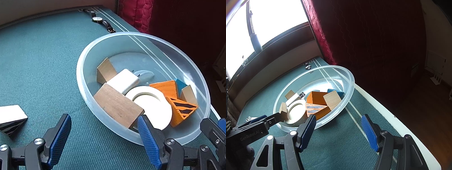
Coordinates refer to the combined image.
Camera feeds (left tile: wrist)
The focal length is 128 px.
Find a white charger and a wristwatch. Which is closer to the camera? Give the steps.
White charger: at (125, 80), depth ~ 17.7 cm
Wristwatch: at (100, 21), depth ~ 34.1 cm
Comparison: 17.7 < 34.1
Closer to the camera: white charger
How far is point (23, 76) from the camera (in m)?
0.194
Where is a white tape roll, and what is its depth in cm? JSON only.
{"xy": [153, 105], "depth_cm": 15.9}
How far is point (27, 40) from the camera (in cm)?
26.5
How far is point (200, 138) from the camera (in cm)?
15.0
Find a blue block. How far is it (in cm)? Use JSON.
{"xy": [179, 84], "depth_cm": 19.3}
